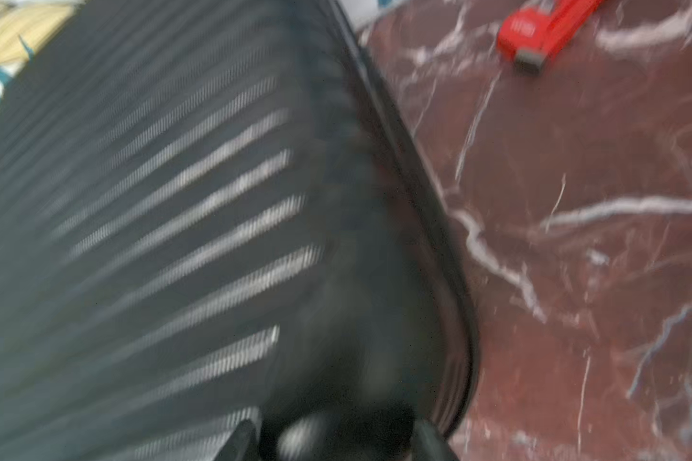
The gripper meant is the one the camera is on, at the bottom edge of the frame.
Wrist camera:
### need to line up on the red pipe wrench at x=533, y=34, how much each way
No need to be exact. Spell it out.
right: seven inches; up: five inches

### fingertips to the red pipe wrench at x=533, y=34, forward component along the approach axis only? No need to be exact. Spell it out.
twelve inches

